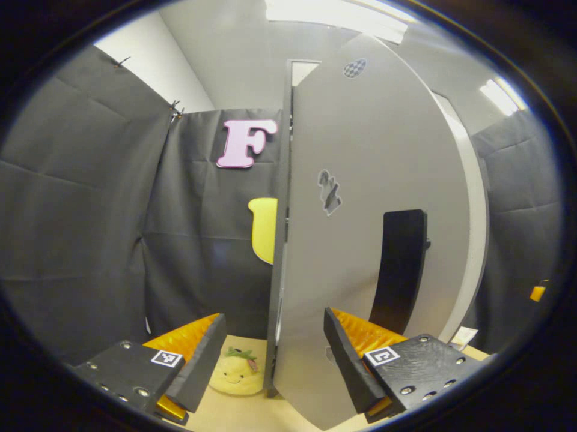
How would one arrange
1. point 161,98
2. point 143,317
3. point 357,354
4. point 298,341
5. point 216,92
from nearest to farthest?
point 357,354 → point 298,341 → point 143,317 → point 161,98 → point 216,92

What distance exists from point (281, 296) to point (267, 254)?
1.890 feet

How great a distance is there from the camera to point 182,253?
0.92m

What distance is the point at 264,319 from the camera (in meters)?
0.87

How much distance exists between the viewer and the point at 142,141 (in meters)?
0.84

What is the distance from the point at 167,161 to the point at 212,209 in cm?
54.4

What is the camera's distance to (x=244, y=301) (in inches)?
34.86

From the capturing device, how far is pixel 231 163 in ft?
3.55

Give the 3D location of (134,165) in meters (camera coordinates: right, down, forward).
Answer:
(-0.866, -0.338, 0.800)

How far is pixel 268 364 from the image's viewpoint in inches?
12.63

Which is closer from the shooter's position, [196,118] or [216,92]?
[196,118]

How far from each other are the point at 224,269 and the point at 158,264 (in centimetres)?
41.1

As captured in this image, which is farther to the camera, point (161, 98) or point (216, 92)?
point (216, 92)

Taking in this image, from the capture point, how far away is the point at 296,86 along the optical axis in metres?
0.42

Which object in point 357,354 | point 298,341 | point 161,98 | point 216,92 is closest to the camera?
point 357,354

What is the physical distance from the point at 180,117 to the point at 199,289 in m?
1.42

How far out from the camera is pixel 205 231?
0.96m

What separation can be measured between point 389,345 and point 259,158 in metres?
1.14

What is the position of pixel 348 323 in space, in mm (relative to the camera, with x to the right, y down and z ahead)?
(46, 90, 117)

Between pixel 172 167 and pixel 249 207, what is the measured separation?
2.049 ft

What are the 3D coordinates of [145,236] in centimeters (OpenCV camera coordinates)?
(-84.5, 13.8, 91.2)

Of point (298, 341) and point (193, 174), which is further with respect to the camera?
point (193, 174)

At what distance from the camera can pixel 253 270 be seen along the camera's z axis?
0.92 metres
